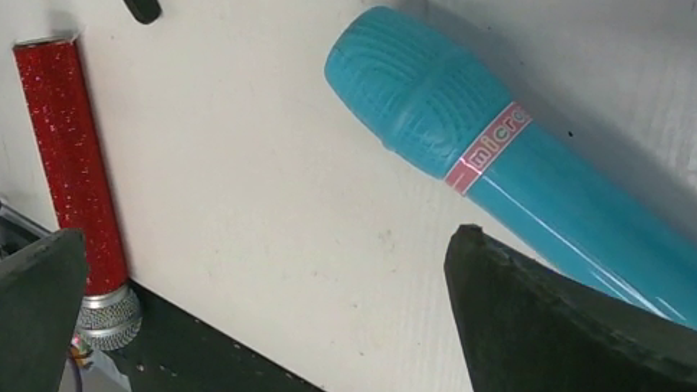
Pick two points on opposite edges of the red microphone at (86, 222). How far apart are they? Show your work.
True size ≈ 22.5 cm
Opposite edges: (45, 41), (115, 347)
Size in the image = √((115 − 45)² + (347 − 41)²) = 314 px
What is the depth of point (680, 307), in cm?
19.0
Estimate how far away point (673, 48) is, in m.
0.19
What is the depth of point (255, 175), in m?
0.34
